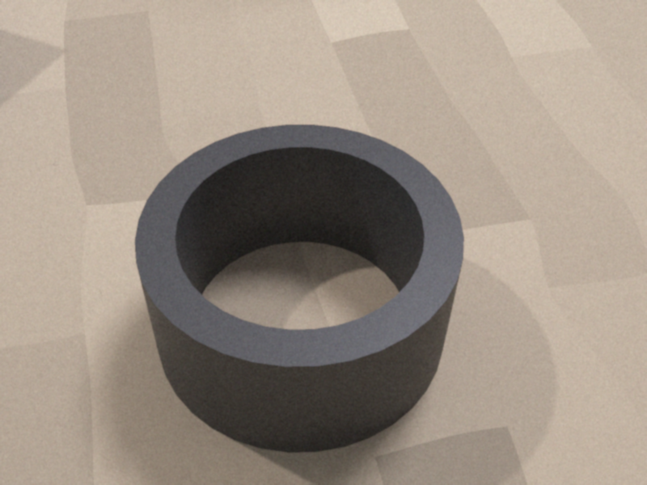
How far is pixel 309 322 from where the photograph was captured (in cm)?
27.6

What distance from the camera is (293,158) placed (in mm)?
270

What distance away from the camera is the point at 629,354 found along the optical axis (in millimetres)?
269

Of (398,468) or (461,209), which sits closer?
(398,468)

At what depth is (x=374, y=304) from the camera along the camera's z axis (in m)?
0.28

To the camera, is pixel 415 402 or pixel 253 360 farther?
pixel 415 402

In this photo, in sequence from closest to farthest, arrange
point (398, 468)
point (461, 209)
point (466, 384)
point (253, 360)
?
point (253, 360) → point (398, 468) → point (466, 384) → point (461, 209)

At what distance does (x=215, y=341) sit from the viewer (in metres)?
0.21

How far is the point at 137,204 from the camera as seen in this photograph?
1.030ft

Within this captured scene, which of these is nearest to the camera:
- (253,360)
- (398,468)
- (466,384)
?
(253,360)

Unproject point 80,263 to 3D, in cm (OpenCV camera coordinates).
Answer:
(-9.1, 0.8, 29.3)

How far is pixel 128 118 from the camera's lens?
35.0 centimetres

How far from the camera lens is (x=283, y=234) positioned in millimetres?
297

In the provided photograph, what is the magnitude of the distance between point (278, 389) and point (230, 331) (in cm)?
2.1

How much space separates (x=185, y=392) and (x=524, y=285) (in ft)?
0.42

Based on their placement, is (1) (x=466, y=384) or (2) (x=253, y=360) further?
(1) (x=466, y=384)

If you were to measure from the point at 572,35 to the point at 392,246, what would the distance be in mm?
193

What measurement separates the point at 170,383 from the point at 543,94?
220 mm

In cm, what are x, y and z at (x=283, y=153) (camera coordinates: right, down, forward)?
(-1.4, -3.0, 26.8)

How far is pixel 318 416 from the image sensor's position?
0.23m

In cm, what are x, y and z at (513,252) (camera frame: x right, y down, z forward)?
(7.2, 0.4, 30.0)

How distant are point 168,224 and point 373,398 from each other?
0.266 ft

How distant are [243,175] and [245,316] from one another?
0.05m
